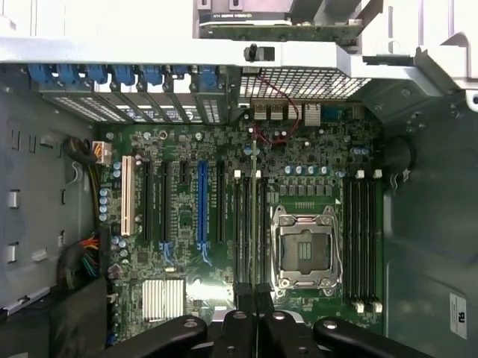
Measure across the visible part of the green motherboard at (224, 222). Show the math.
Actual span ~ 31.1 cm
Edge pixels: (107, 226), (381, 217)
Span in the image = sqrt((381 - 107)**2 + (226 - 217)**2) = 274 px
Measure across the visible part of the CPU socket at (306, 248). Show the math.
Actual span ~ 8.3 cm
Edge pixels: (306, 214), (306, 288)
Span in the image = 288 - 214 = 74 px
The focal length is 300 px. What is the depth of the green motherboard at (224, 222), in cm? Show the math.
Depth = focal length * actual span / span in the image = 300 * 31.1 / 274 = 34.1 cm
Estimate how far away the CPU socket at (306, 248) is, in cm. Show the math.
Depth = focal length * actual span / span in the image = 300 * 8.3 / 74 = 33.6 cm
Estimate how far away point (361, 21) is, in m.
0.278
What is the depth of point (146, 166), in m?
0.325
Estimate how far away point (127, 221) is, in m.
0.316
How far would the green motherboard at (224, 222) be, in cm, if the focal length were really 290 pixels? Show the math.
Depth = focal length * actual span / span in the image = 290 * 31.1 / 274 = 32.9 cm
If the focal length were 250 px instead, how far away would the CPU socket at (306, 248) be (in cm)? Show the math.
Depth = focal length * actual span / span in the image = 250 * 8.3 / 74 = 28.0 cm
